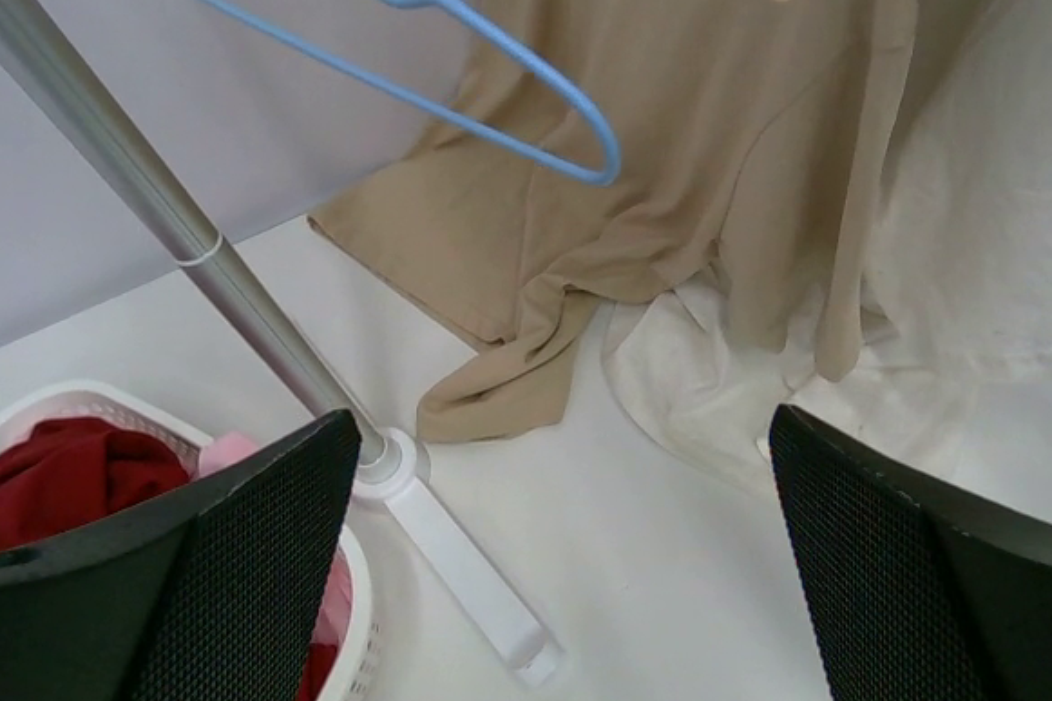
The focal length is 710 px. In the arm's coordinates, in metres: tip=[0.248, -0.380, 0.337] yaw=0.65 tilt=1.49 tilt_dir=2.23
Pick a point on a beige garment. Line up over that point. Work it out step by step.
Beige garment: at (750, 105)
Going straight down, the gripper lands at: (660, 681)
Gap right in the picture ≈ 0.087 m
Gap up in the picture ≈ 0.282 m
Picture right, in the arm's axes = (cos(yaw), sin(yaw)) = (cos(0.65), sin(0.65)) = (0.796, 0.605)
Picture up, in the arm's axes = (-sin(yaw), cos(yaw)) = (-0.605, 0.796)
Move = gap right * picture right + gap up * picture up = 0.087 * (0.796, 0.605) + 0.282 * (-0.605, 0.796) = (-0.101, 0.277) m
Target = tip + move = (0.248, -0.380) + (-0.101, 0.277) = (0.147, -0.103) m
Distance to move = sqrt((-0.101)^2 + 0.277^2) = 0.295 m
Lined up before moving (within 0.02 m)? 0.295 >= 0.02, so no
